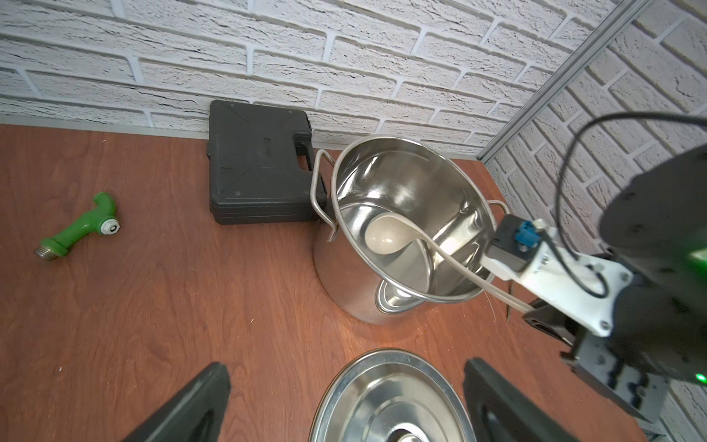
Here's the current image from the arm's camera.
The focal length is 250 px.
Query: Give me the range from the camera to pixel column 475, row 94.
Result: Around 627 millimetres.
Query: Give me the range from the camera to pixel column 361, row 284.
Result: Around 326 millimetres.
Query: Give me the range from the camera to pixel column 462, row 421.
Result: Around 377 millimetres.
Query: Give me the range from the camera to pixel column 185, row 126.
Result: Around 502 millimetres.
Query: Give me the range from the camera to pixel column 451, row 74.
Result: Around 561 millimetres.
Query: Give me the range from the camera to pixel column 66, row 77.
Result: Around 393 millimetres.
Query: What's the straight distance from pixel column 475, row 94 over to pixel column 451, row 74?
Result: It's about 111 millimetres.
